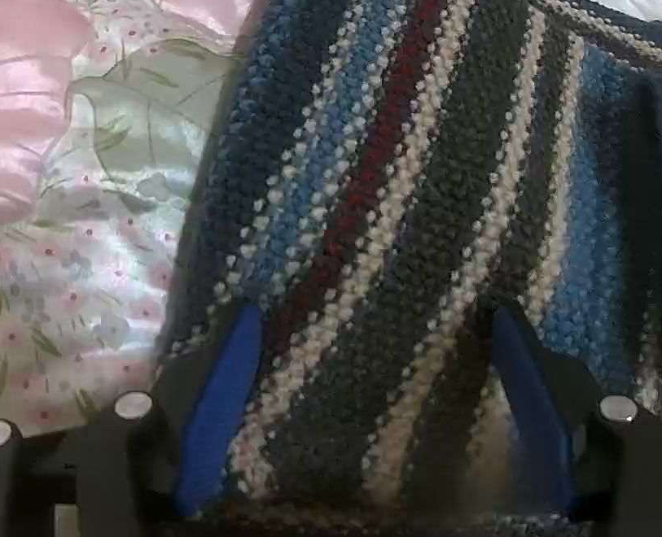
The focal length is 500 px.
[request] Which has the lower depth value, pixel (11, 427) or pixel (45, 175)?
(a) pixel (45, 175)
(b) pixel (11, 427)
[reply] (b) pixel (11, 427)
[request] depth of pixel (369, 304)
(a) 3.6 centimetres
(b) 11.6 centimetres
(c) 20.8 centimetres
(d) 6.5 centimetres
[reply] (b) 11.6 centimetres
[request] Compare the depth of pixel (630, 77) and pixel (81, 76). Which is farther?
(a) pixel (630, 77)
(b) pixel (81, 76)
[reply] (a) pixel (630, 77)
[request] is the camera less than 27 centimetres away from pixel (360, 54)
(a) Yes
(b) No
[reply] (a) Yes
